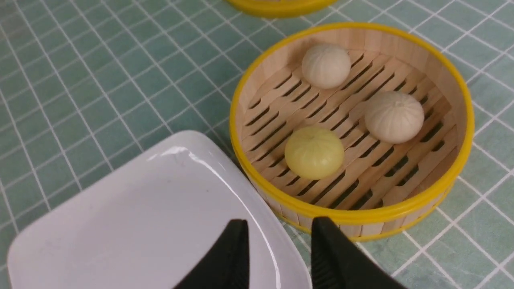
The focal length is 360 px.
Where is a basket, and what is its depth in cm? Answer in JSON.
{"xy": [349, 214], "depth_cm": 28.8}
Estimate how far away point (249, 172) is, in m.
0.322
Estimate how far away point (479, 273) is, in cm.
31.4
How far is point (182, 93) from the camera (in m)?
0.470
